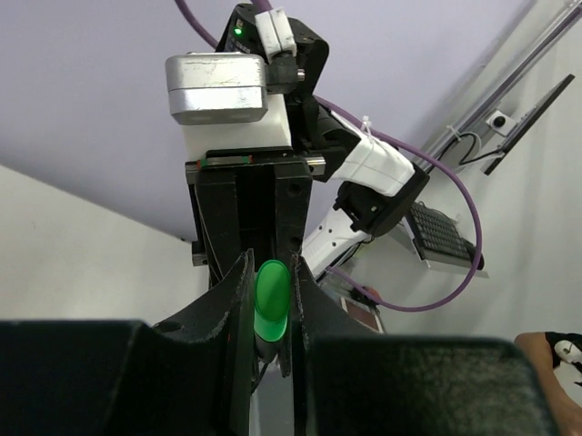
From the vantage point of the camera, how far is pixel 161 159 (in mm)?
775

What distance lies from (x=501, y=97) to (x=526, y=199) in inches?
19.08

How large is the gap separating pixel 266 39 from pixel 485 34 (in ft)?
2.506

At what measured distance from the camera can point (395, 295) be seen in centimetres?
125.4

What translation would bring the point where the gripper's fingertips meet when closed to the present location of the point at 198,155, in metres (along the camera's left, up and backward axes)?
(0.045, 0.054, -0.050)

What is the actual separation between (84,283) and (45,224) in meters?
0.140

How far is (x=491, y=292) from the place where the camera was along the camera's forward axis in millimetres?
1331

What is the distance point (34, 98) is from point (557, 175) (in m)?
1.347

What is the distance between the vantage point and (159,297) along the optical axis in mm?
663

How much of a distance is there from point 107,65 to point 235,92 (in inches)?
25.14

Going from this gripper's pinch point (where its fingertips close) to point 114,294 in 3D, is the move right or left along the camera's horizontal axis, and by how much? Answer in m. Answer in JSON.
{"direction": "left", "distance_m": 0.295}

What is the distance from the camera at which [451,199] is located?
3.312ft

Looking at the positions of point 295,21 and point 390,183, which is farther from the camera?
point 390,183

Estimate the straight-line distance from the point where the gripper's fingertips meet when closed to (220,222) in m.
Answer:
0.056

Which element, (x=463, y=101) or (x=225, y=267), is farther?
(x=463, y=101)

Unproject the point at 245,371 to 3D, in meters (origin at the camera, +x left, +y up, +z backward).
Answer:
(0.012, -0.041, -0.095)

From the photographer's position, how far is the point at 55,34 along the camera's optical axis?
61.5 centimetres

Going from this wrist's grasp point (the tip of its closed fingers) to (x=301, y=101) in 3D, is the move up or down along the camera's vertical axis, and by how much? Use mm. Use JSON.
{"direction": "up", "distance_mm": 110}

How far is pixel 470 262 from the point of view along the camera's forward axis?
0.937m

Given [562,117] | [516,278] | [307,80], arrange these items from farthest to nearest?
[516,278] > [562,117] > [307,80]

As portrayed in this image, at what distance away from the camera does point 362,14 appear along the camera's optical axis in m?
0.670

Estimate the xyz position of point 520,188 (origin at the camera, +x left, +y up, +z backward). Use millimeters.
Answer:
(-696, 96, -1062)

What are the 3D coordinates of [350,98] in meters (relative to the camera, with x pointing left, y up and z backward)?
(-0.131, 0.262, -0.763)

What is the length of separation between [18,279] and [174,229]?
1.251 feet

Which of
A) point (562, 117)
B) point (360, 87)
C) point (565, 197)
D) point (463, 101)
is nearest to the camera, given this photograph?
point (360, 87)

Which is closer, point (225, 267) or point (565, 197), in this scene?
point (225, 267)

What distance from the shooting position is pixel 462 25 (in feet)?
2.331
